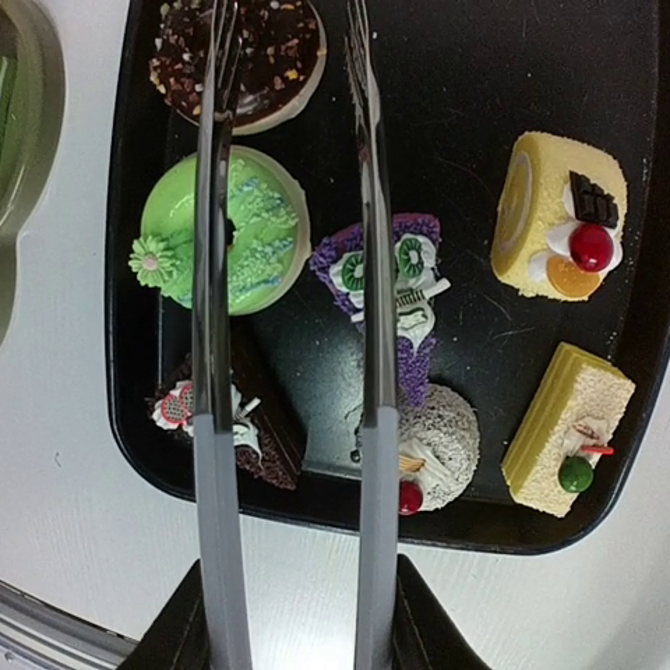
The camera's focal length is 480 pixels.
After a 63mm push forward along its pointing axis, is the end effector still shy of the black tray seen at x=612, y=76? -> yes
From the wrist camera, does the black tray seen at x=612, y=76 show up left or right of the gripper? -> right
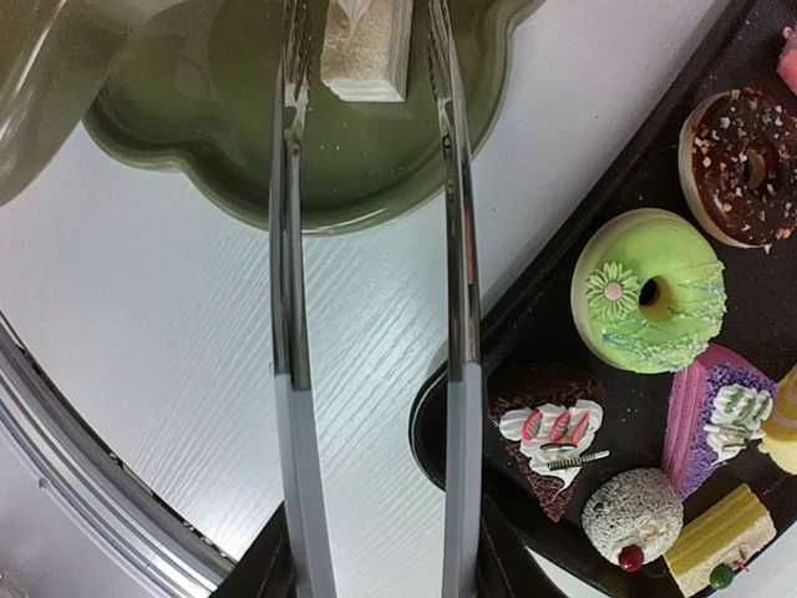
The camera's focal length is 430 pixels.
After a 60mm push forward along its pointing axis, is the end effector still shy of the pink cake seen at x=720, y=393? -> no
From the wrist camera, does the black tray seen at x=529, y=327 show up left or right of the gripper? -> right
